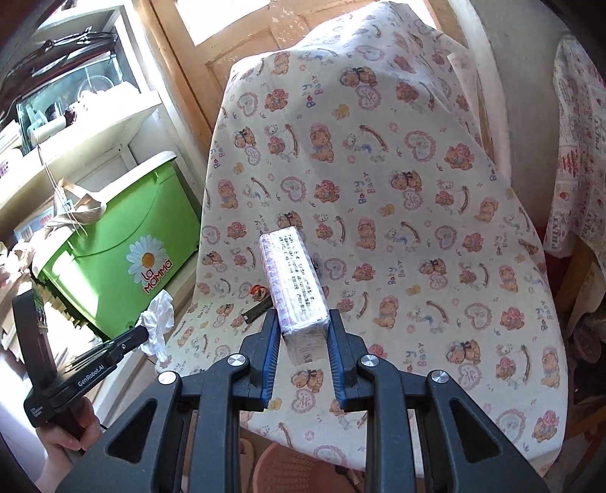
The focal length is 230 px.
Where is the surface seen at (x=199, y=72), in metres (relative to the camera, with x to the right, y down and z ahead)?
(-0.319, -0.565, 0.500)

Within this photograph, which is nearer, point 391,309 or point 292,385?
point 292,385

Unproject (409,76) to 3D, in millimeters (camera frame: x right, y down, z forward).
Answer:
(114, -192, 174)

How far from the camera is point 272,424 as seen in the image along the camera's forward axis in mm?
193

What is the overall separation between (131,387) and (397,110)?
24.62 inches

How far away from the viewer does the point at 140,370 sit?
1.154ft

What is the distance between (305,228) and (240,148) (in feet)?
0.479

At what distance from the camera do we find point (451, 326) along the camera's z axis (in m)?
0.203

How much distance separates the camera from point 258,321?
328 mm

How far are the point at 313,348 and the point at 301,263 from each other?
4.7cm

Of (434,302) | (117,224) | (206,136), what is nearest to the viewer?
(434,302)

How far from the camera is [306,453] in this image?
16.0cm

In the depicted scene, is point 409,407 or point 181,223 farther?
point 181,223

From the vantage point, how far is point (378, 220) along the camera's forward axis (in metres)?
0.286

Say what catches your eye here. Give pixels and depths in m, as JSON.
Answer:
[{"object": "reddish scrap", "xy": [258, 291], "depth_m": 0.364}, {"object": "dark strip", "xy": [258, 313], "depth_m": 0.337}, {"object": "small wrapped packet", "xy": [294, 284], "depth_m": 0.120}]

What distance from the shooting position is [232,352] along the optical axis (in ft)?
0.970

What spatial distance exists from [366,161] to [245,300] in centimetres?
28.3

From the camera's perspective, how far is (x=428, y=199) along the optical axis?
246mm
